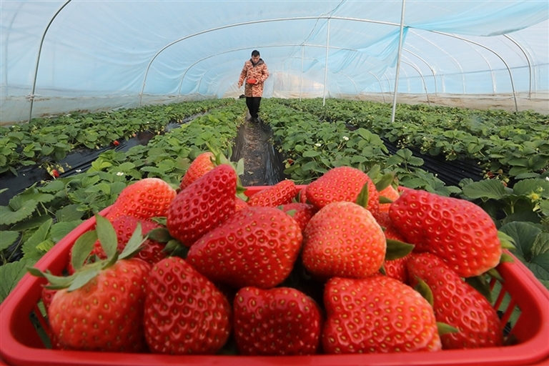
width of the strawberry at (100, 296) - 0.045 meters
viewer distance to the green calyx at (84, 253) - 0.168 meters
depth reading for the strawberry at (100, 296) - 0.144 meters
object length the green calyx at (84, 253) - 0.047 meters
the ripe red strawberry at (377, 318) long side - 0.043 meters
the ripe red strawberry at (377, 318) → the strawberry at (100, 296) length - 0.105 meters
